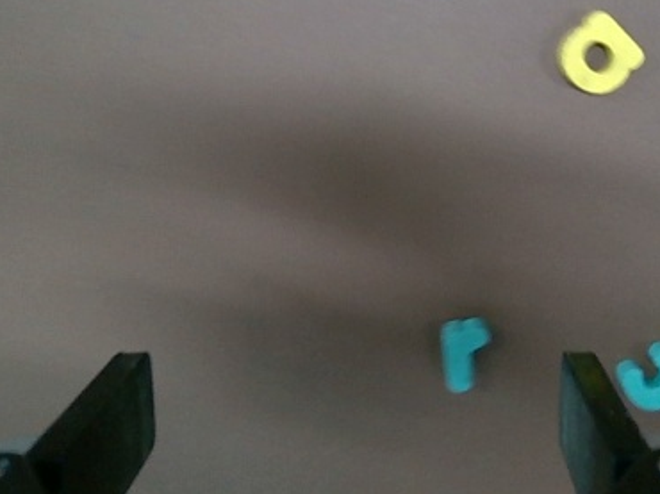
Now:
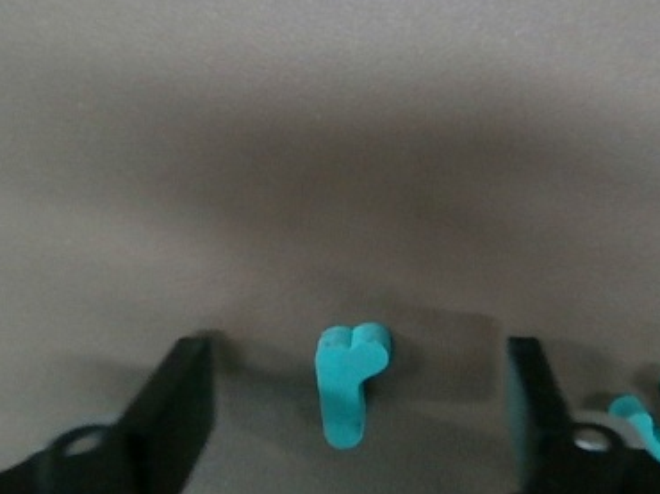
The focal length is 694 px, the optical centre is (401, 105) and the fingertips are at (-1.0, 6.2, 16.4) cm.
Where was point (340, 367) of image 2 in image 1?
[457, 344]
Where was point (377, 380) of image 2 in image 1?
[477, 351]
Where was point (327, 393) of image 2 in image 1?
[449, 359]
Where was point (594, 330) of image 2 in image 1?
[609, 321]
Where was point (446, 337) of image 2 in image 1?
[519, 324]
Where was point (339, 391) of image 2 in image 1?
[457, 358]
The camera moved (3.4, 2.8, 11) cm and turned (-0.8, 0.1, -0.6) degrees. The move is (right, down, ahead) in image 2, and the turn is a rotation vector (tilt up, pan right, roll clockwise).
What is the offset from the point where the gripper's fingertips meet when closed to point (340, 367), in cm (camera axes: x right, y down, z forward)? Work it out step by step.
Match in image 1: (457, 344)
Lens distortion: small
With the camera's turn undone = (457, 344) rotated by (0.8, -0.1, 0.6) degrees = (453, 334)
Parallax in x = 453 − 340 = 113 px
Pixels from centre = 453 − 401 = 52 px
Depth = (focal length × move right − pixels from centre × move ahead) / parallax = (694 × 3.4 − 52 × 11) / 113 = (2359.6 − 572) / 113 = 1787.6 / 113 = 15.8 cm
Right of the camera = (x − centre x) × depth / focal length = (340 − 401) × 15.8 / 694 = -1.4 cm
Down from the camera = (y − centre y) × depth / focal length = (367 − 105) × 15.8 / 694 = 6.0 cm
Offset = (right, down, depth) − fingertips = (-1.4, 6.0, 15.8) − (-1.0, 6.2, 16.4) = (-0.4, -0.2, -0.6) cm
Between the fingers? yes
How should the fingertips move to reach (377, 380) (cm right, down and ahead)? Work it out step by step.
Match in image 1: (477, 351)
Lens distortion: small
With the camera's turn undone = (477, 351) rotated by (0.8, -0.1, 0.6) degrees = (473, 341)
Parallax in x = 473 − 377 = 96 px
Pixels from centre = 473 − 401 = 72 px
Depth = (focal length × move right − pixels from centre × move ahead) / parallax = (694 × 3.4 − 72 × 11) / 96 = (2359.6 − 792) / 96 = 1567.6 / 96 = 16.3 cm
Right of the camera = (x − centre x) × depth / focal length = (377 − 401) × 16.3 / 694 = -0.6 cm
Down from the camera = (y − centre y) × depth / focal length = (380 − 105) × 16.3 / 694 = 6.5 cm
Offset = (right, down, depth) − fingertips = (-0.6, 6.5, 16.3) − (-1.0, 6.2, 16.4) = (0.4, 0.3, -0.1) cm
Between the fingers? yes
